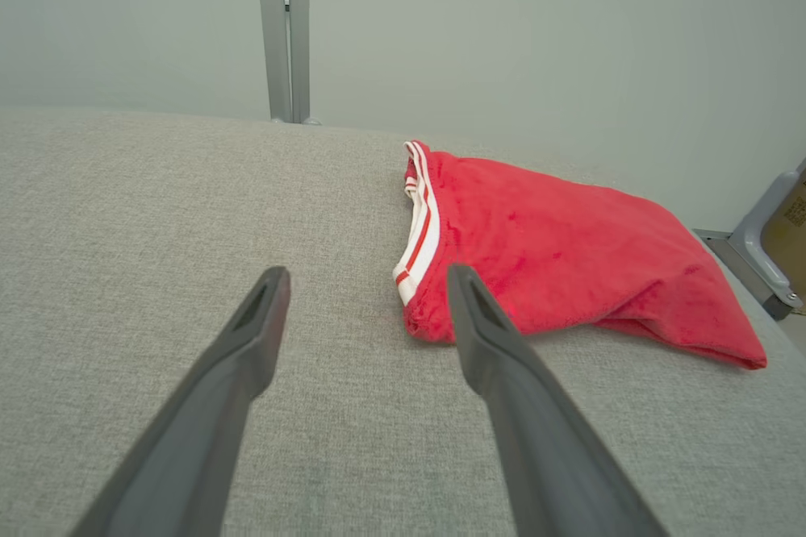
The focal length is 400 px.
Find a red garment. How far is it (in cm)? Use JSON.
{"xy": [584, 257], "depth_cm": 22.2}
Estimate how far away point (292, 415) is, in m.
0.17
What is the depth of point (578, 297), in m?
0.20
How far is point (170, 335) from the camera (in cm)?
19.0
